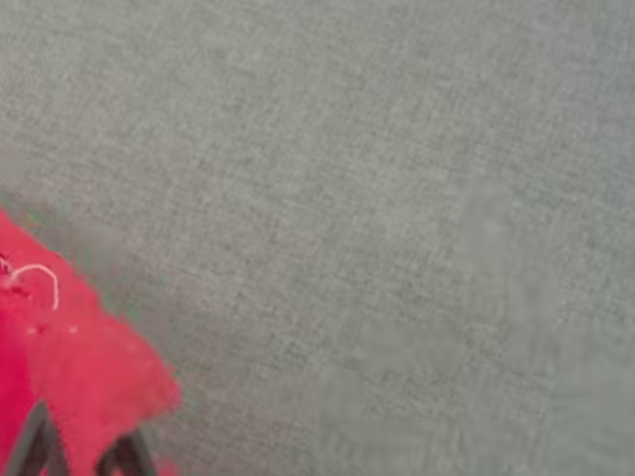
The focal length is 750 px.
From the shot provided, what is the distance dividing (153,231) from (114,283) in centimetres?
2.0

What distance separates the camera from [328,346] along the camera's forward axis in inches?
8.38

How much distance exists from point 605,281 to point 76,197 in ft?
0.488

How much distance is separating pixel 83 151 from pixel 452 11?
0.132m

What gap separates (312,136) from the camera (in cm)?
24.2

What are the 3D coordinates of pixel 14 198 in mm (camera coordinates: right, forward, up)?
(-89, 214, 12)

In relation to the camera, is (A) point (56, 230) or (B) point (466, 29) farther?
(B) point (466, 29)

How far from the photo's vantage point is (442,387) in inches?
8.42

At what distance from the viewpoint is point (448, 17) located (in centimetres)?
27.6

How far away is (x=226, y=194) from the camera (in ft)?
0.749

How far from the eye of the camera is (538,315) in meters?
0.229

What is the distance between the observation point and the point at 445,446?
20.7 centimetres

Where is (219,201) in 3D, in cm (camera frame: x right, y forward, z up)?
(-2.8, 22.7, 1.1)

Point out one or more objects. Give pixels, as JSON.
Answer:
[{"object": "red hem", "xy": [102, 387]}]

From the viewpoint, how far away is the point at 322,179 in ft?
0.775

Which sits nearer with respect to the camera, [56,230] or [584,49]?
[56,230]
